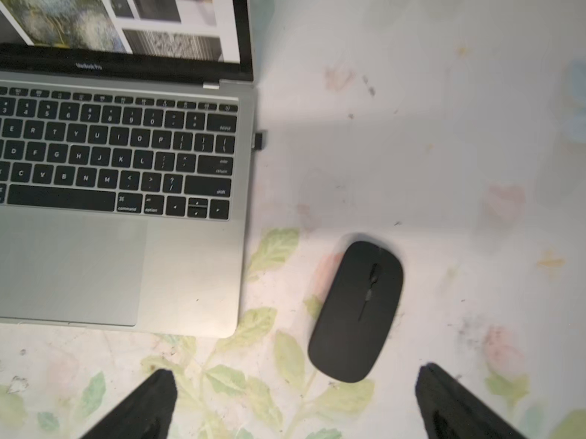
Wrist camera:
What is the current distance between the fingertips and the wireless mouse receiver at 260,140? 0.196 meters
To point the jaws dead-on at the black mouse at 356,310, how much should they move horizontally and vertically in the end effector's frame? 0.055 meters right; 0.062 meters down
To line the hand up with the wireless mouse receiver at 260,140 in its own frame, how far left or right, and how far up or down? 0.029 meters left; 0.053 meters up
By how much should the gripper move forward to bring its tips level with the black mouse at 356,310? 0.100 meters
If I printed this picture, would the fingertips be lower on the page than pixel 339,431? no
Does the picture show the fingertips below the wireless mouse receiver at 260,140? yes
